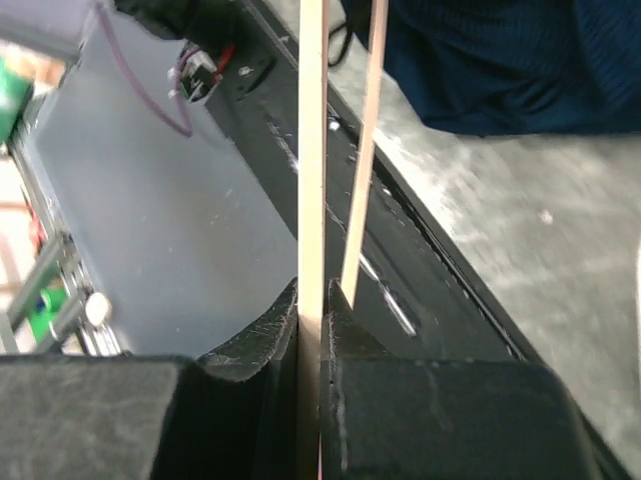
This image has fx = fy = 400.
I need to know which of pixel column 69, row 225 and pixel column 336, row 185 is farther from the camera.
My answer is pixel column 69, row 225.
How far are pixel column 85, row 198 and pixel column 118, row 66 from each other? No need to be exact.
23 cm
Please report the distance between the lens and pixel column 126, row 174. No need to be exact.
Roughly 61 cm from the viewpoint.
Pixel column 69, row 225 from pixel column 538, row 443, distance? No need to be exact.
approx 83 cm
Please tell me the depth of pixel column 118, row 66 as seen from the camera. No need to be exact.
I'd say 62 cm.
pixel column 85, row 198 or pixel column 538, row 443 nearer to camera
Looks like pixel column 538, row 443.
In this photo, does pixel column 503, row 175 lie less than 48 cm from the point the shot was taken from? Write 1 for yes and 0 for no.
1
